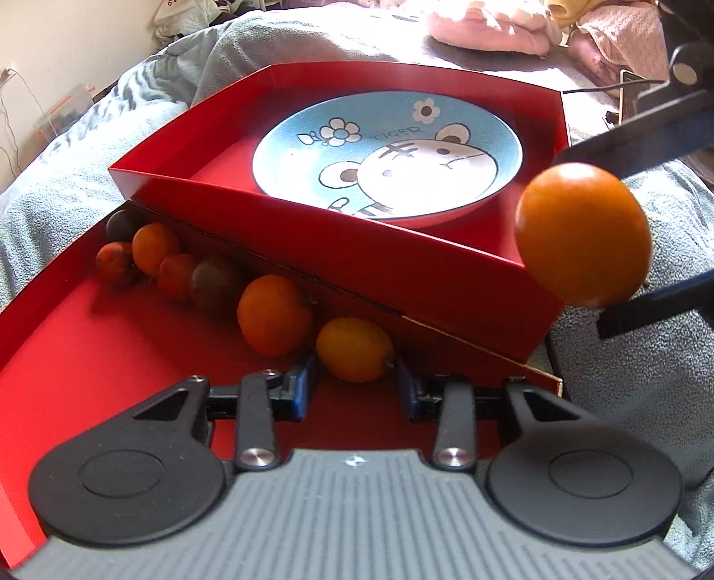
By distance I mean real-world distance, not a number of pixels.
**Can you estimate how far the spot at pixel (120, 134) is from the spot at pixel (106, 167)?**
Roughly 8.3 centimetres.

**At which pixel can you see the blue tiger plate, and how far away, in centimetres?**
(388, 154), 27.2 centimetres

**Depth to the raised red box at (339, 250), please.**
Roughly 14.7 centimetres.

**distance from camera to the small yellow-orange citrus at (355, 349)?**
Roughly 14.0 centimetres.

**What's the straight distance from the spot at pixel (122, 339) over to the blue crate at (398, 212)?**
I can't see the blue crate here.

